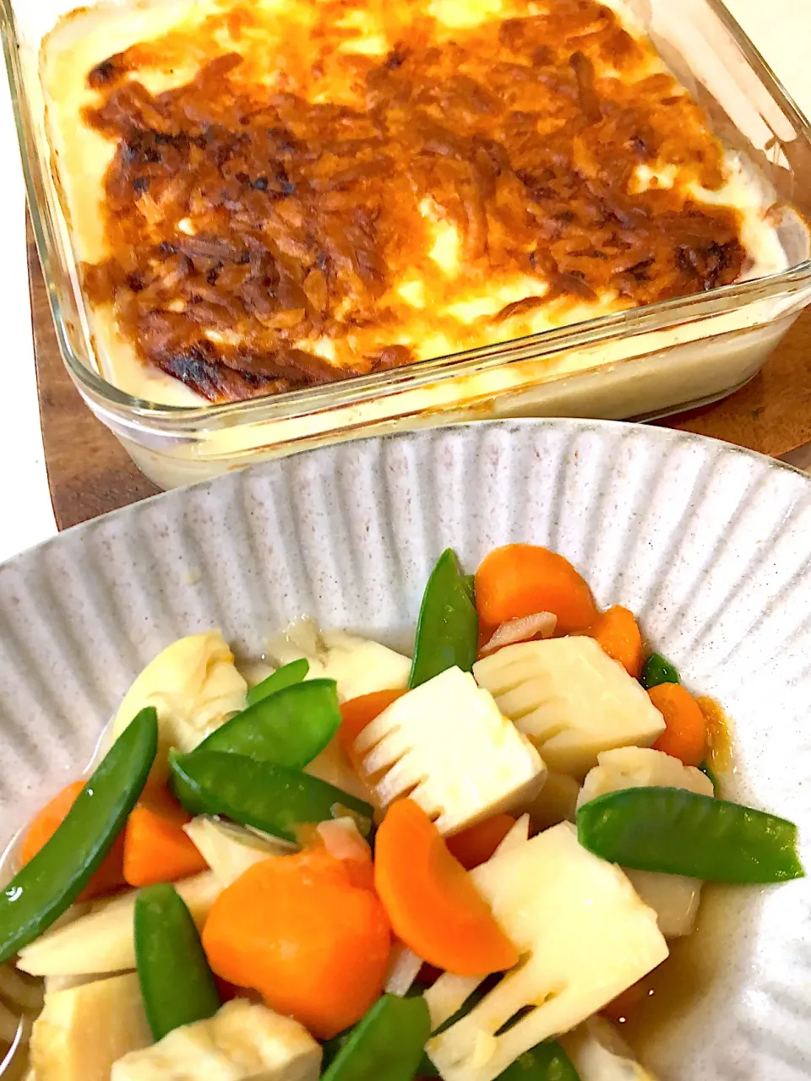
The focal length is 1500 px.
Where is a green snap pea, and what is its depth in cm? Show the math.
Pixel: (690, 836)
Endpoints: (578, 818), (796, 853)
Apparent span = sqrt((796 - 578)^2 + (853 - 818)^2) = 221 px
True span ≈ 4.7 cm
Distance from the camera = focal length * true span / apparent span = 1500 * 4.7 / 221 = 31.9 cm
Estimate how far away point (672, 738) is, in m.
0.34
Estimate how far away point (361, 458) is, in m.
0.36
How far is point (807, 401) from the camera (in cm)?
41.4
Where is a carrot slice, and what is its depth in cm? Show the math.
Pixel: (302, 939)
Endpoints: (224, 890), (379, 993)
Apparent span = sqrt((379 - 224)^2 + (993 - 890)^2) = 186 px
True span ≈ 3.7 cm
Distance from the camera = focal length * true span / apparent span = 1500 * 3.7 / 186 = 29.8 cm
